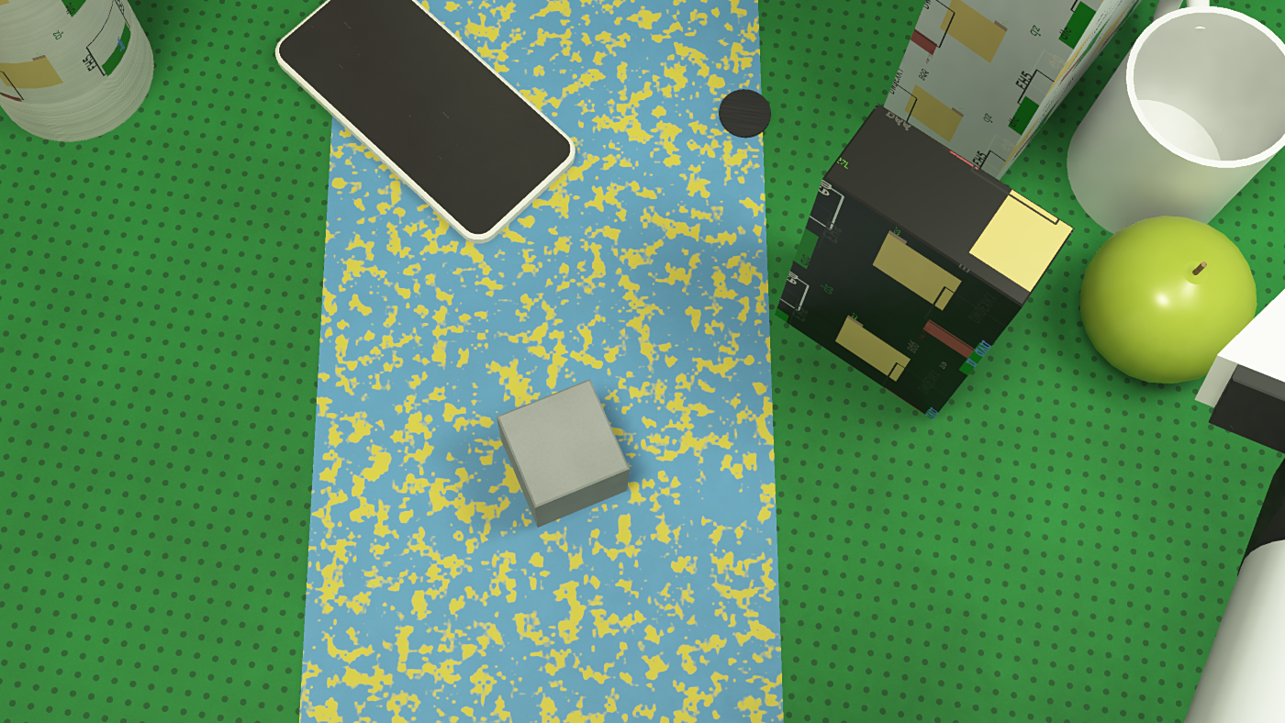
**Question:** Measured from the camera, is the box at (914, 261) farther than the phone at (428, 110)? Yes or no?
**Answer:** no

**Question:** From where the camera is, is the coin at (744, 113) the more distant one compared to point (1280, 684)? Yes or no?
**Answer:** yes

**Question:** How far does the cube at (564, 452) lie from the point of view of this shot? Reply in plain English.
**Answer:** Looks like 673 millimeters.

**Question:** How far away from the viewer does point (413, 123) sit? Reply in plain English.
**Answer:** It's roughly 755 millimeters from the lens.

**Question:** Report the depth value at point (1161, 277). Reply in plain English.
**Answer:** The depth is 682 millimeters.

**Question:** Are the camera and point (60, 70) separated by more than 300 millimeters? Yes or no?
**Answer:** yes

